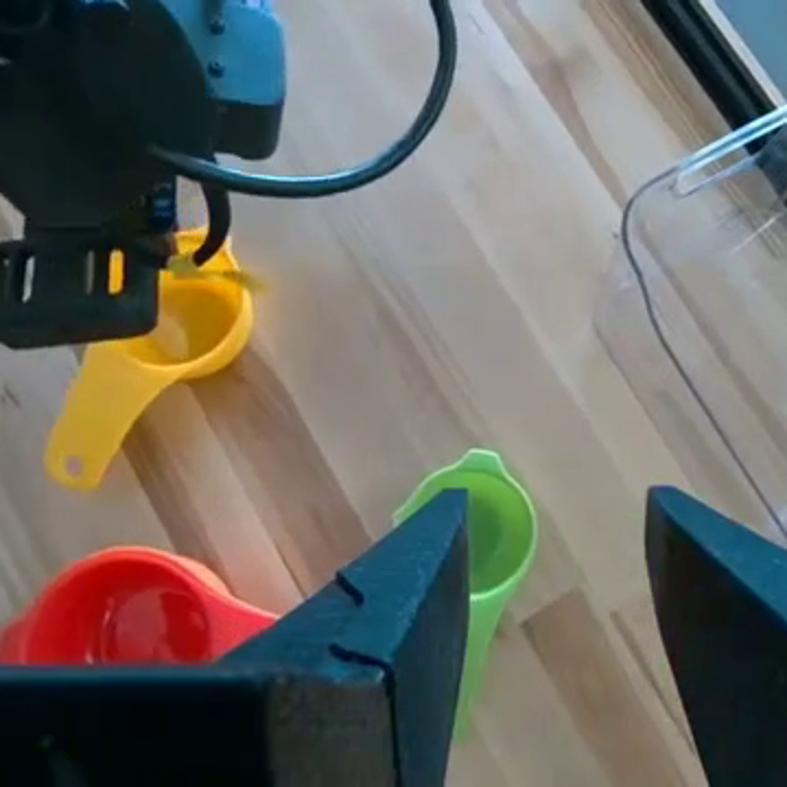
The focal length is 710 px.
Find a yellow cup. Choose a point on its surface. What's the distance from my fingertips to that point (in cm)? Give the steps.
Where the fingertips would meet: pixel (569, 516), depth ≈ 10.9 cm
Yellow cup: pixel (132, 368), depth ≈ 32.7 cm
Ahead = object depth - fingertip depth = 32.7 - 10.9 = 21.8 cm
Right of the fingertips ≈ -18.1 cm
Down from the fingertips ≈ -3.1 cm
Total distance = √(ahead² + right² + down²) = √(21.8² + (-18.1)² + (-3.1)²) = 28.5 cm
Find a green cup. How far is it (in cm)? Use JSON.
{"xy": [501, 523], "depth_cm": 35.9}
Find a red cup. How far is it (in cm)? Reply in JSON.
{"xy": [138, 608], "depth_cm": 34.2}
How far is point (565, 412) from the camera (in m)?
0.398
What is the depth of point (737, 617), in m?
0.075
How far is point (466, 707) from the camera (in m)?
0.351
